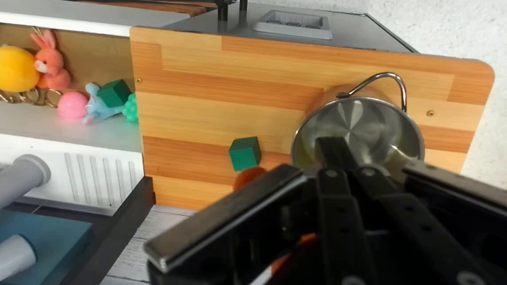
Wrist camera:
If the photo were rotated 180 degrees, which side would the pink ball end up on, right or left? Answer: Right
In a Cartesian frame with y pointing up over the image, would subtracting the y of the pink ball from the y of the green block @ 245,152 give a positive or negative number? Answer: Negative
If this photo were printed on thin paper and viewed from the front, which side would the bunny toy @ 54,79 be on, right or left? Answer: Left
Which way, left or right, should the robot turn its wrist to bring the pink ball to the middle of the picture? Answer: Left
In a Ken Burns effect going from the bunny toy to the green block @ 245,152, does the view drift right or left? Answer: Right
